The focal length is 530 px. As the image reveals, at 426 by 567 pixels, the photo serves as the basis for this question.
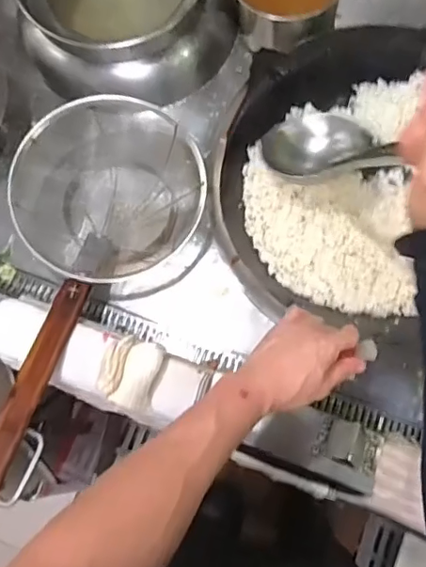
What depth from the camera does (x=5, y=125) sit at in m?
0.977

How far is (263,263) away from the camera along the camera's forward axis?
73.2cm

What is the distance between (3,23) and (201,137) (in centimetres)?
45.0

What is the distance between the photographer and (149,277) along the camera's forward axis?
2.919 ft

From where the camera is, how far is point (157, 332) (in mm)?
886

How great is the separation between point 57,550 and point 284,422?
15.54 inches

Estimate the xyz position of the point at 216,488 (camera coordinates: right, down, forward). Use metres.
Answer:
(0.017, 0.524, 1.406)

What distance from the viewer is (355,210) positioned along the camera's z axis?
0.776m

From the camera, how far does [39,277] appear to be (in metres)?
0.929

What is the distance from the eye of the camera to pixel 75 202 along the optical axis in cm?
93.1

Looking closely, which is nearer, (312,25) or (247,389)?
(247,389)

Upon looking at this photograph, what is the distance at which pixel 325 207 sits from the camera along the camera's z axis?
2.512 ft

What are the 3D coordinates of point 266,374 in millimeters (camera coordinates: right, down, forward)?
(58, 94, 555)

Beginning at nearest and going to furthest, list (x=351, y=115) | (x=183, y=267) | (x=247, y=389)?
(x=247, y=389), (x=351, y=115), (x=183, y=267)

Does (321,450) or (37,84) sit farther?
(37,84)

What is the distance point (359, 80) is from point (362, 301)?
351mm

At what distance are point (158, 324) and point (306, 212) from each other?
30.6 centimetres

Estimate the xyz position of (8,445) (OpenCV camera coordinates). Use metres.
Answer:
(-0.239, 0.191, 0.679)

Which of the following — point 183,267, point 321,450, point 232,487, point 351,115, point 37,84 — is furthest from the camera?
point 232,487

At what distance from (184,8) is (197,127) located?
0.195m

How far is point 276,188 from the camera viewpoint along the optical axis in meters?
0.765

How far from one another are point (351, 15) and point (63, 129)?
1.910ft

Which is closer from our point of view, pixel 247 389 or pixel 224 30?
pixel 247 389
